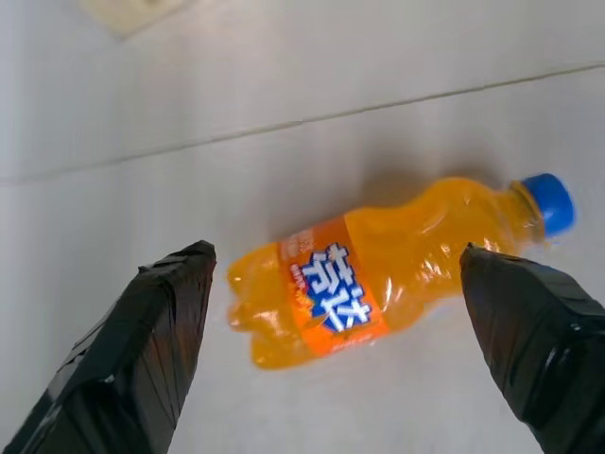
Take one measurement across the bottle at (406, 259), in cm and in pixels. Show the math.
Actual size ≈ 15.2 cm
Edges: (230, 321), (572, 202)
Size in pixels = √((572 - 230)² + (321 - 202)²) = 362 px
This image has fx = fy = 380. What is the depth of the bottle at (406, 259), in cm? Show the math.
Depth = focal length × actual size / size in pixels = 380 × 15.2 / 362 = 16.0 cm
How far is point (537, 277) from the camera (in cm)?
7.1
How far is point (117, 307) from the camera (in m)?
0.066
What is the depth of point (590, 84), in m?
0.176
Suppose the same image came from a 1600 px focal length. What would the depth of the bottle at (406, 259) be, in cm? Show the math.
Depth = focal length × actual size / size in pixels = 1600 × 15.2 / 362 = 67.2 cm
